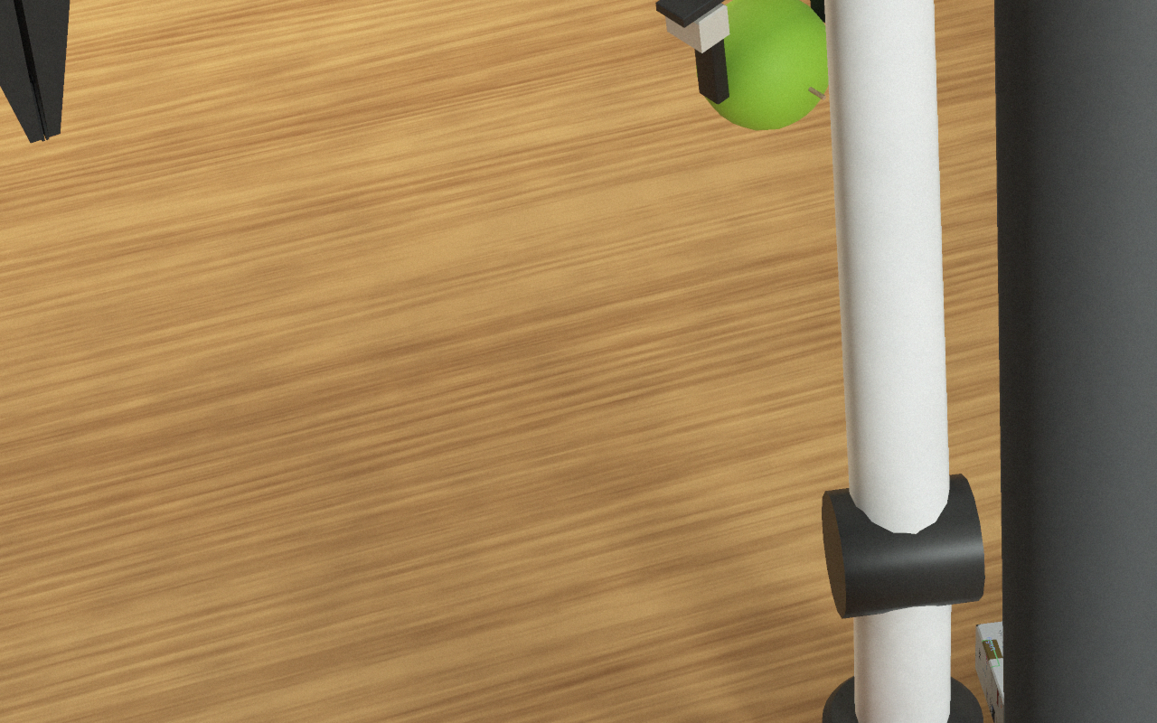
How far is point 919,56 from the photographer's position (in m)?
1.052

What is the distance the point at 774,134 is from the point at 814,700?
0.524 m

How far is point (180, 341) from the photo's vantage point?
5.146 feet

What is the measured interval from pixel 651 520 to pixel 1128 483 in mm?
594

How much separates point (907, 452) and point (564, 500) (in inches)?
13.10

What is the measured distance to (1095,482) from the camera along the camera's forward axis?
2.705 feet

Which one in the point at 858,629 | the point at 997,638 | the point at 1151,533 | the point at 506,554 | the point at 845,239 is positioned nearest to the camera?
the point at 1151,533

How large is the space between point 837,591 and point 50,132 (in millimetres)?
389

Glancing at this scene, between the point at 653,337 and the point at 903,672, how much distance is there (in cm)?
39.9

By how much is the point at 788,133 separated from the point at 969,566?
0.613 metres

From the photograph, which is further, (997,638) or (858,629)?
(997,638)

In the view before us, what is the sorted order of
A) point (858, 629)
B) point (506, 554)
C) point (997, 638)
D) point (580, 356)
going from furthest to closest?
point (580, 356), point (506, 554), point (997, 638), point (858, 629)

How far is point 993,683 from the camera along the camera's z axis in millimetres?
1249

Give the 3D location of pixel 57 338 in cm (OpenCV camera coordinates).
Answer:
(-30.2, -1.3, 158.0)

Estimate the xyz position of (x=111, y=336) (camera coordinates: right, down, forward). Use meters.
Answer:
(-0.270, -0.014, 1.577)

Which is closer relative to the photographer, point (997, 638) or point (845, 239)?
point (845, 239)

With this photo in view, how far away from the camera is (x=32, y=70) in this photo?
100.1cm

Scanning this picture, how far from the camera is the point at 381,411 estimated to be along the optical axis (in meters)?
1.498

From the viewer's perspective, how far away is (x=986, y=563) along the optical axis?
53.38 inches

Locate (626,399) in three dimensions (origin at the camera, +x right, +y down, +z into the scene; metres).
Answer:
(0.026, 0.021, 1.491)

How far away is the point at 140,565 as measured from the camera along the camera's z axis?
4.602 feet

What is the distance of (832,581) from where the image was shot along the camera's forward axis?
1181mm
